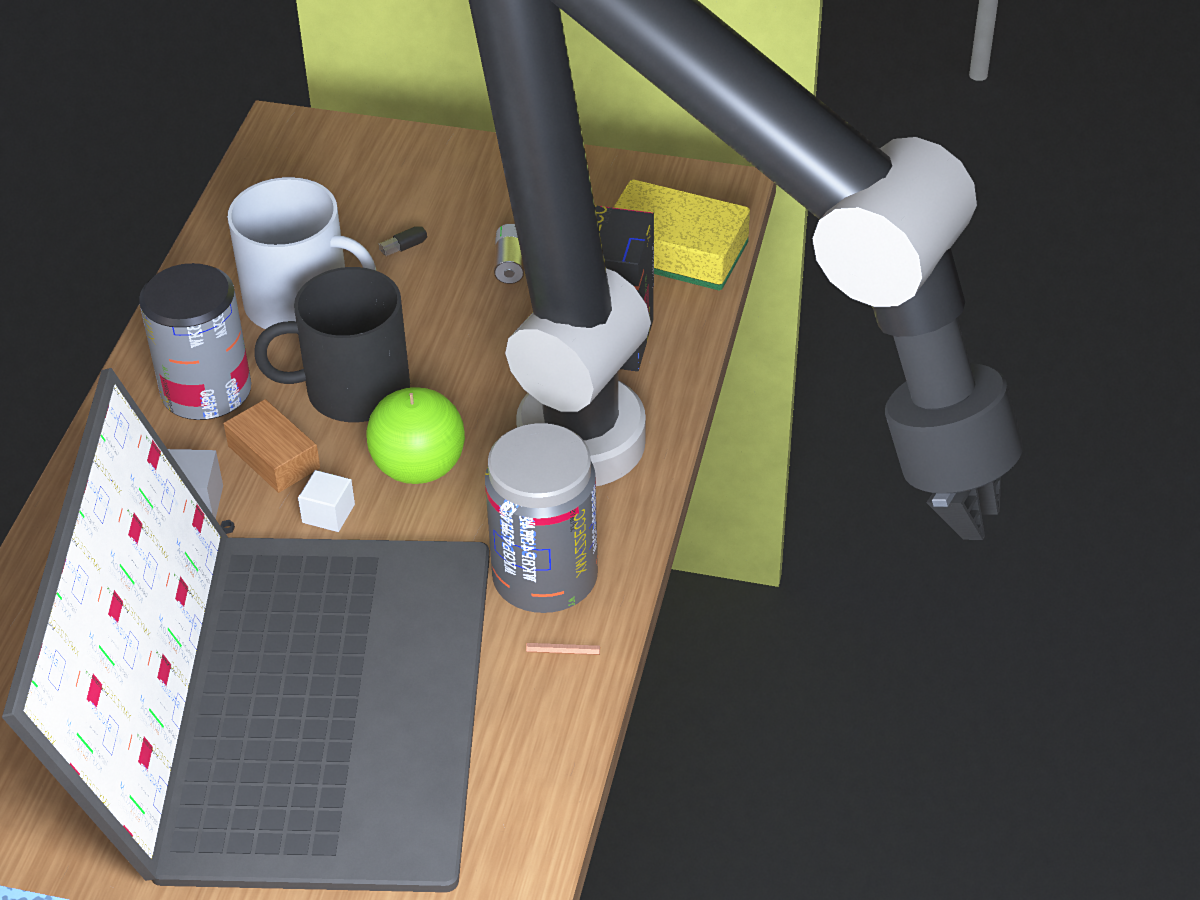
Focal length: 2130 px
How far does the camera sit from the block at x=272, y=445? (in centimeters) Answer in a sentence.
From where the picture was taken, the block at x=272, y=445 is about 166 cm away.

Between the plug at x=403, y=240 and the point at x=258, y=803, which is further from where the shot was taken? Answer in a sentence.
In terms of distance to the camera, between the point at x=258, y=803 and the plug at x=403, y=240 the larger belongs to the plug at x=403, y=240.

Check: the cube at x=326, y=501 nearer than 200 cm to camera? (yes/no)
yes

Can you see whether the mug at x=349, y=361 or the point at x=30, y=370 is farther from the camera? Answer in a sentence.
Given the mug at x=349, y=361 and the point at x=30, y=370, the farther one from the lens is the point at x=30, y=370.

